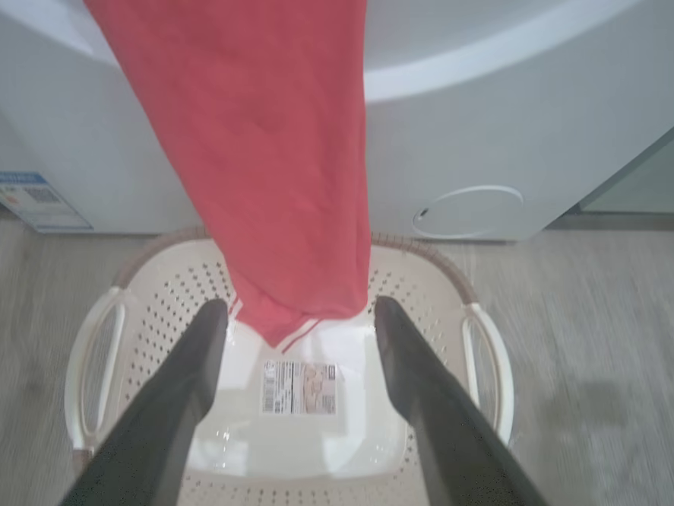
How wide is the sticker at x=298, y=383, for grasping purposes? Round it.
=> 6 centimeters, roughly.
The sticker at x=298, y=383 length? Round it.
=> Around 9 centimeters, longest side.
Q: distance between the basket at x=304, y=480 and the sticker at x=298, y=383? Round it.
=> Close to 10 centimeters.
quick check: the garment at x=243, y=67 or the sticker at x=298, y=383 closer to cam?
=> The garment is closer to the camera.
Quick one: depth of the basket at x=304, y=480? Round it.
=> 39 centimeters or so.
